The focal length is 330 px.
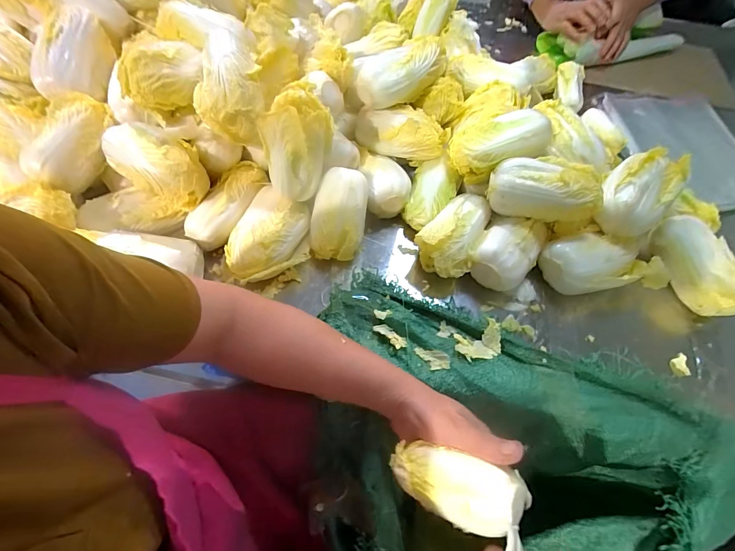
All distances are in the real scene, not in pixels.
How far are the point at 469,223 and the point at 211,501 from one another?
43.9cm

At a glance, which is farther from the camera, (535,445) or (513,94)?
(513,94)

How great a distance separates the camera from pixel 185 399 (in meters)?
0.43

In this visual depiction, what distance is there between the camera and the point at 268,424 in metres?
0.43

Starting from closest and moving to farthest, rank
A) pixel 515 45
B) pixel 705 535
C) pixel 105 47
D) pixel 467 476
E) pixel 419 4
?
pixel 467 476, pixel 705 535, pixel 105 47, pixel 419 4, pixel 515 45

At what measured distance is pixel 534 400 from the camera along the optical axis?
0.36m

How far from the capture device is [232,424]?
42.4cm

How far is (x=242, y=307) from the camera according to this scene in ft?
1.04

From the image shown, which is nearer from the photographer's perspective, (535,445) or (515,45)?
(535,445)

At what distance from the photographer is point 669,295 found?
460 millimetres

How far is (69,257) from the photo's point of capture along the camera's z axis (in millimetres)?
198

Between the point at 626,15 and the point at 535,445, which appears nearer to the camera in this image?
the point at 535,445

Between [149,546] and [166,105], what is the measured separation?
451 millimetres

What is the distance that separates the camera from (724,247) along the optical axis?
16.55 inches

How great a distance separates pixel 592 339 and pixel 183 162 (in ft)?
1.79

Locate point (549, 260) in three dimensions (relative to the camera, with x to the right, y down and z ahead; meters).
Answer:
(0.237, -0.020, 0.434)

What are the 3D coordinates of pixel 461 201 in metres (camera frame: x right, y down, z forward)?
(0.131, -0.102, 0.460)

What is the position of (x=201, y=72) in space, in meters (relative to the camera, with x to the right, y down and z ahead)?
(-0.209, -0.256, 0.419)

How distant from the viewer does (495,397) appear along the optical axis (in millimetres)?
362

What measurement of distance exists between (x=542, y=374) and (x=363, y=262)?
0.26 m

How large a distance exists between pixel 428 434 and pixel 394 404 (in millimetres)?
42

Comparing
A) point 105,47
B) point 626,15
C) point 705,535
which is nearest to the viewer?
point 705,535

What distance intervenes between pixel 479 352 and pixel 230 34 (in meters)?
0.50
